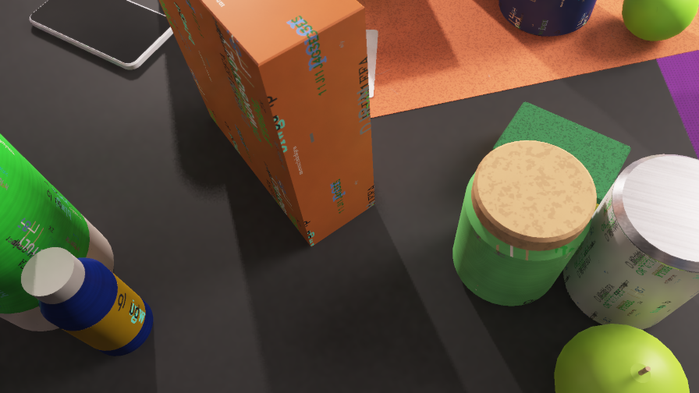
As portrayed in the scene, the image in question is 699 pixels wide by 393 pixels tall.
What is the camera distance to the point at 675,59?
63.31 inches

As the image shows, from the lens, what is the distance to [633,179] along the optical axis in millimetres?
306

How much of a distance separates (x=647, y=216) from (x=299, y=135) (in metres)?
0.195

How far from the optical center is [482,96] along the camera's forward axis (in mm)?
485

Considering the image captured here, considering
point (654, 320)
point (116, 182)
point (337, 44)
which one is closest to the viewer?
point (337, 44)

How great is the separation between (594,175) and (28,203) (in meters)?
0.373

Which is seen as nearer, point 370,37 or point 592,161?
point 592,161

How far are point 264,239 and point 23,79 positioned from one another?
0.310 metres

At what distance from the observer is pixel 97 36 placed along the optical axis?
0.545 m

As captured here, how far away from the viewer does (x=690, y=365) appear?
0.359 metres

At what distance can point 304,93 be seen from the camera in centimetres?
28.6

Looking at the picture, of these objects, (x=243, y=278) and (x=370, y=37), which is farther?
(x=370, y=37)

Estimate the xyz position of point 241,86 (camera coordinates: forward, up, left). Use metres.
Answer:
(0.308, 0.062, 0.061)

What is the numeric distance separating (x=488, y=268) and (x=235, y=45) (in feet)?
0.661

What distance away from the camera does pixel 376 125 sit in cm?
47.6

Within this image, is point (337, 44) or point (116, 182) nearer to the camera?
point (337, 44)

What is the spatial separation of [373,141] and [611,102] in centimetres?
20.8

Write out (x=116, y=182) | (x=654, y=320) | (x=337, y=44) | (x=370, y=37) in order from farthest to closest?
(x=370, y=37), (x=116, y=182), (x=654, y=320), (x=337, y=44)

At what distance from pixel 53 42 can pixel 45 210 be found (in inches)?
11.66

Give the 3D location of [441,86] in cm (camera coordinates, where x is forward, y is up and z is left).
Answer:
(49.3, 10.0, -8.3)

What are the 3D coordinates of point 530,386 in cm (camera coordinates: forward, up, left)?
(35.9, -12.5, -11.8)

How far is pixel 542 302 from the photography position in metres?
0.386

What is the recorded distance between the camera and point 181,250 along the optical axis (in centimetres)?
42.6
